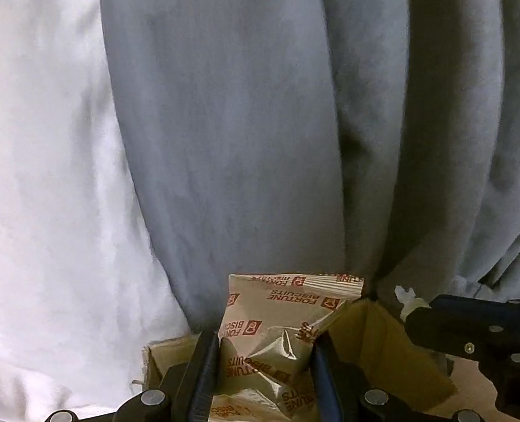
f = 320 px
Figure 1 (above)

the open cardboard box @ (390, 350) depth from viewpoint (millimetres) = 271
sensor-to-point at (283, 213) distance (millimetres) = 232
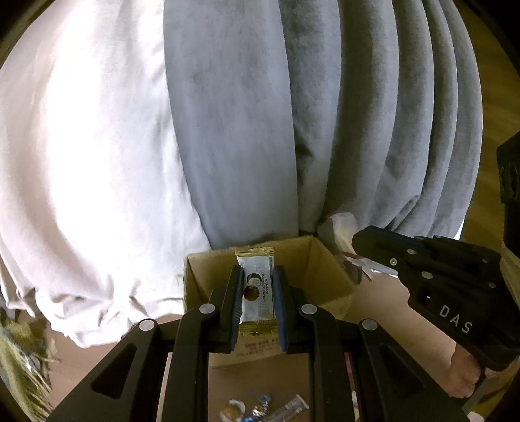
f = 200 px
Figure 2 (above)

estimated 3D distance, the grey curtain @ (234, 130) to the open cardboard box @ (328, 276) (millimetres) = 270
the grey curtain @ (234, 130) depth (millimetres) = 230
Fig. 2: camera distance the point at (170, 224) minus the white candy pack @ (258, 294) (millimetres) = 139
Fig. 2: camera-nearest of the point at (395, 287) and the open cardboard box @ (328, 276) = open cardboard box @ (328, 276)
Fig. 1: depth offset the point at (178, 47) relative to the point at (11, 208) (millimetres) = 53
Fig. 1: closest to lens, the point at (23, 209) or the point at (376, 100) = point at (23, 209)
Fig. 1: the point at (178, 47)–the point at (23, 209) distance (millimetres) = 149
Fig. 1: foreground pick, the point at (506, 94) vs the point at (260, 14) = point at (260, 14)
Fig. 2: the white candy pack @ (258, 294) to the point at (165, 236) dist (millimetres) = 194
